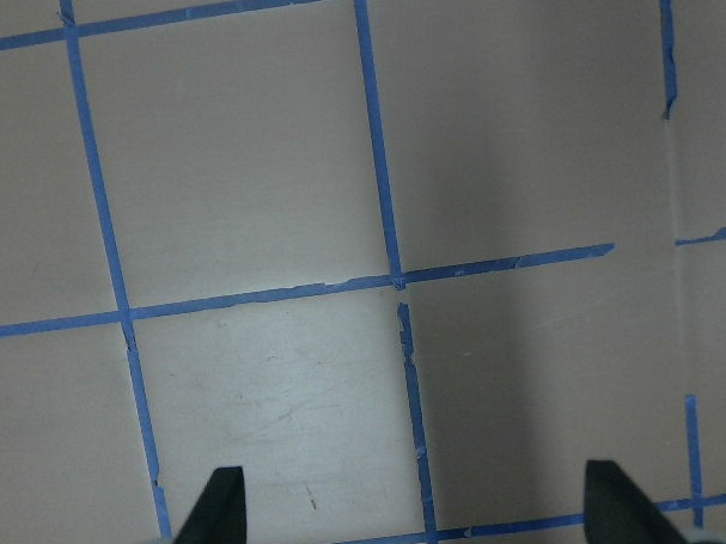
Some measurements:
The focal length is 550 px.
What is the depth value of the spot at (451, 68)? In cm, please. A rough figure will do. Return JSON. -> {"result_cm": 46}
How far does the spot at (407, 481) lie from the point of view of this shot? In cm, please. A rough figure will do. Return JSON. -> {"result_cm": 50}
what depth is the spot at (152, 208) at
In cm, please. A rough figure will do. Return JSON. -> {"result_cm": 48}
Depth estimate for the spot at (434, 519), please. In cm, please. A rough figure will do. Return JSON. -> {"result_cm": 51}
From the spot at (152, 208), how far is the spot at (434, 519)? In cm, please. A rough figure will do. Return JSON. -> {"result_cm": 38}
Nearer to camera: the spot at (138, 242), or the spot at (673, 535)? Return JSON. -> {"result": "spot at (673, 535)"}
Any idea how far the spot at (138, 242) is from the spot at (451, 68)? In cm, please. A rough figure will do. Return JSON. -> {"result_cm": 30}
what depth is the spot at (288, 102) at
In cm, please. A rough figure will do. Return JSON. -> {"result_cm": 47}
